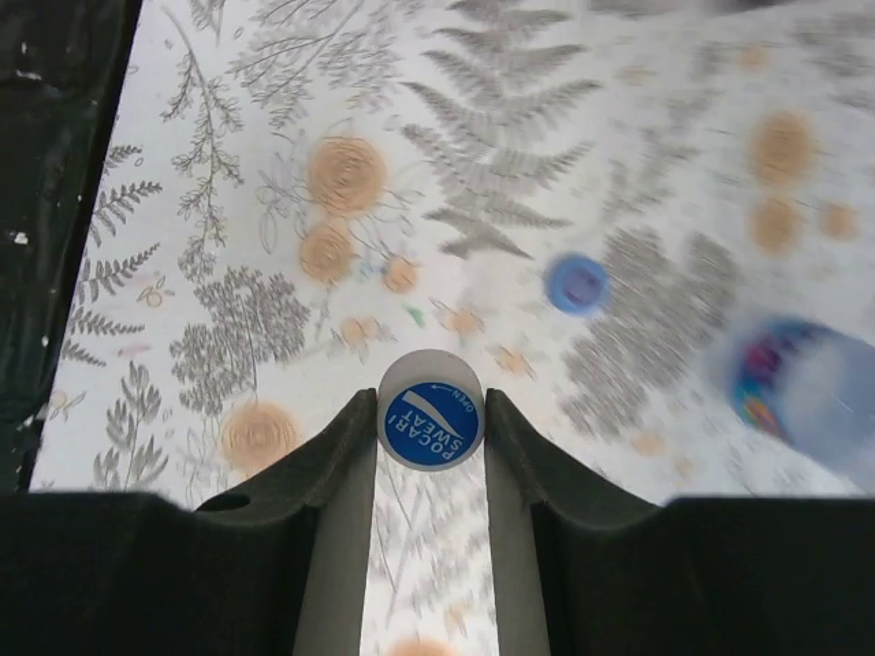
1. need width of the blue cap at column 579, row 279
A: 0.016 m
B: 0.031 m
B: 0.031 m
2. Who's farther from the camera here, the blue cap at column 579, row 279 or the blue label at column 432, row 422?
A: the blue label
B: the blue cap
B: the blue cap
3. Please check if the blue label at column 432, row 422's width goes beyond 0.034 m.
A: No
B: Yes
A: No
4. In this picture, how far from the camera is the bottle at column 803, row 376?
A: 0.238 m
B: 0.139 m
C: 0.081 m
A: 0.238 m
